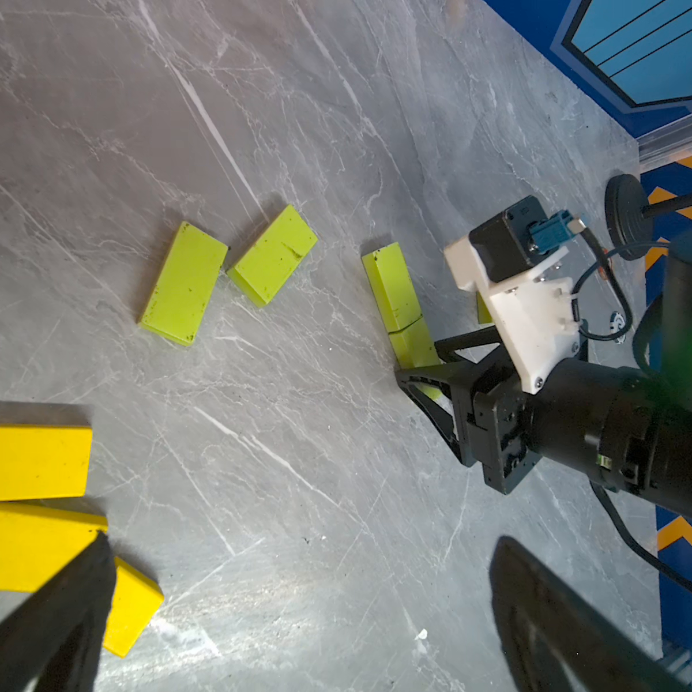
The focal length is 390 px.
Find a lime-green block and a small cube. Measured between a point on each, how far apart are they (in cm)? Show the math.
Lime-green block: pixel (170, 318), depth ≈ 21.1 cm
Small cube: pixel (139, 597), depth ≈ 19.2 cm
Difference in the image plane ≈ 13.1 cm
Depth difference = 21.1 - 19.2 = 1.9 cm
Straight-line distance = √(difference in the image plane² + depth difference²) = √(13.1² + 1.9²) = 13.2 cm
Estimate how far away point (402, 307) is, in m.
0.30
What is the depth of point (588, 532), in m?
0.44
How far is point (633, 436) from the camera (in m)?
0.19
